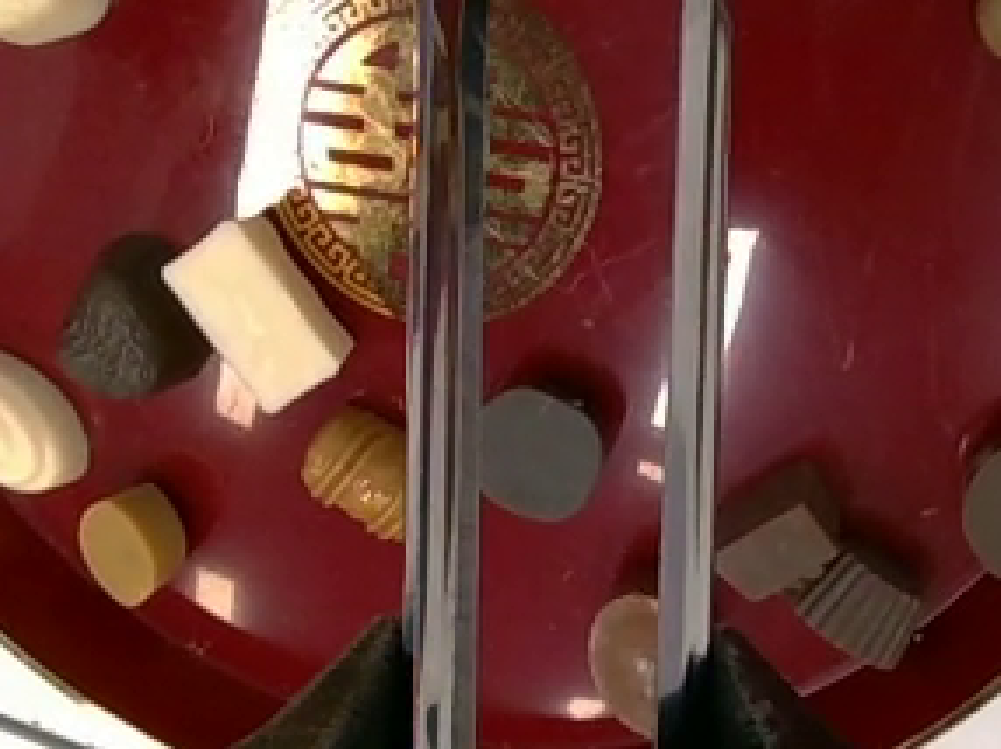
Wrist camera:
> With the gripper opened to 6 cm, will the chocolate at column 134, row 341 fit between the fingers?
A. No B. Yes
B.
